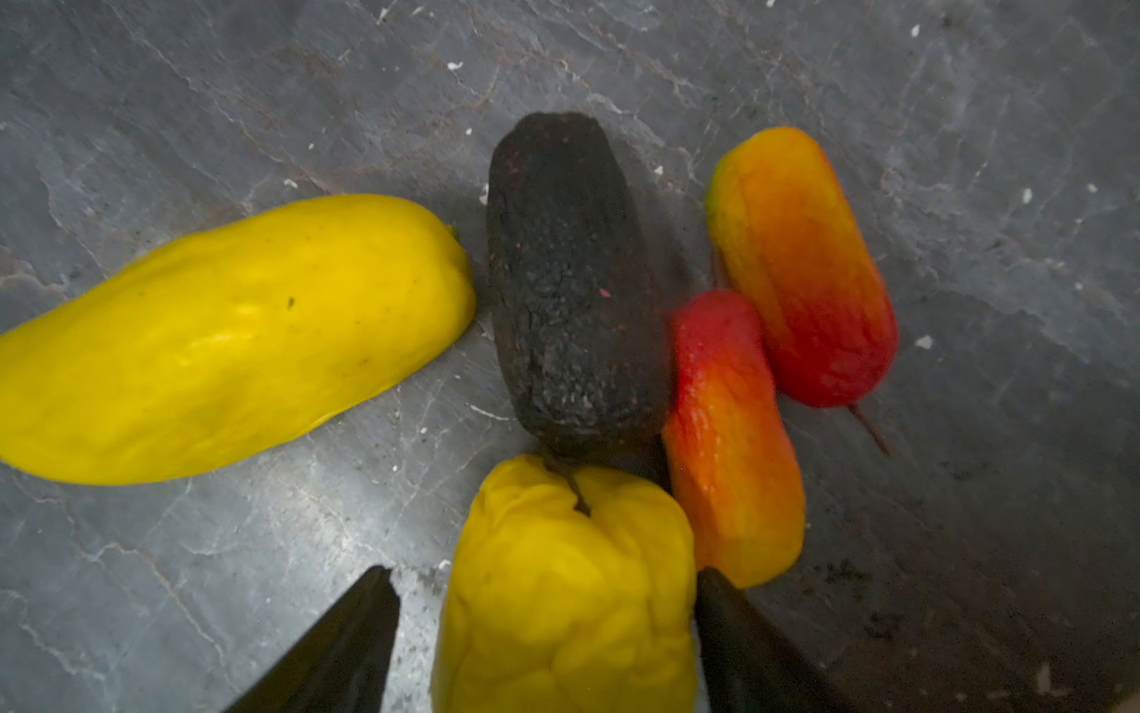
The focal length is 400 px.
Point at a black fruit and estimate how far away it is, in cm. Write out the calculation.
Location: (576, 298)
Opposite edges: (539, 113), (603, 451)
Apparent size = √((603 − 539)² + (451 − 113)²) = 344 px
Actual size ≈ 8.7 cm
Distance = focal length × actual size / apparent size = 400 × 8.7 / 344 = 10.1 cm
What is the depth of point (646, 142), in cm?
14.6
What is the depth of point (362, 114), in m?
0.144
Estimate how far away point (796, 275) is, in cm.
11.5
